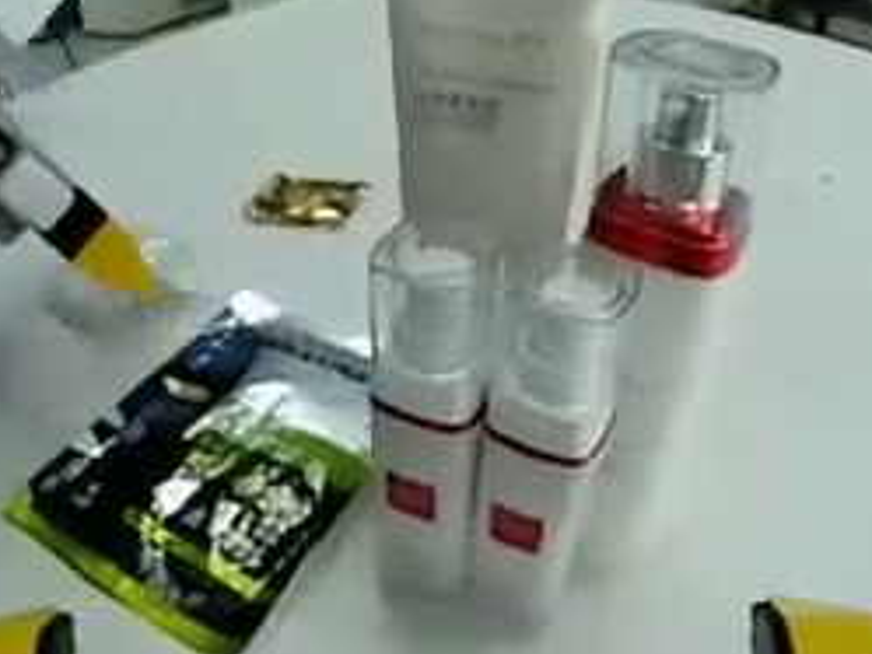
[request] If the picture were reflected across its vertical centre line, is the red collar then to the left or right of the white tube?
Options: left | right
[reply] left
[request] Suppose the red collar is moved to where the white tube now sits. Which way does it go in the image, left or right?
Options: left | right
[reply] left
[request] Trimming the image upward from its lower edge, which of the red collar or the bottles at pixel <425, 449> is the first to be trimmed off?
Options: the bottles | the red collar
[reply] the bottles
